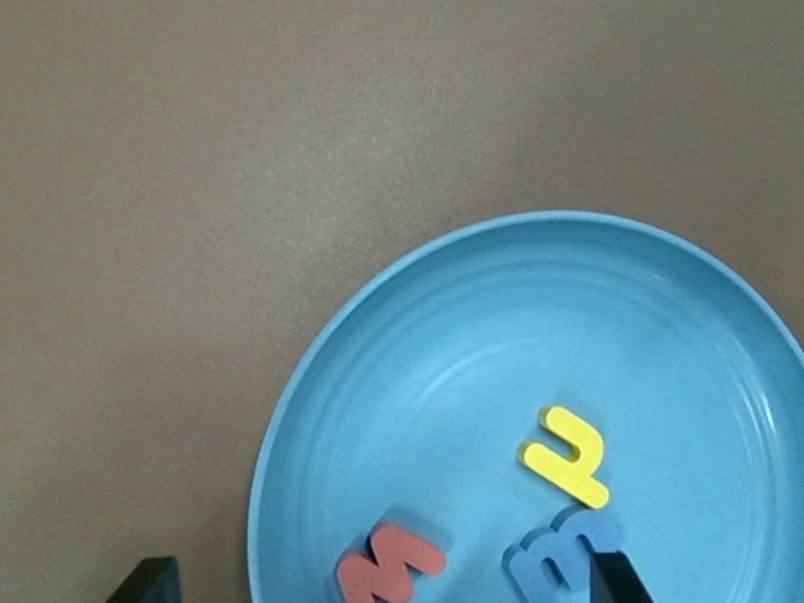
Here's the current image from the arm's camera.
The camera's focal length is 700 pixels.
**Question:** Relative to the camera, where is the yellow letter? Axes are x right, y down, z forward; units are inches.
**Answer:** (1.9, 2.0, 9.1)

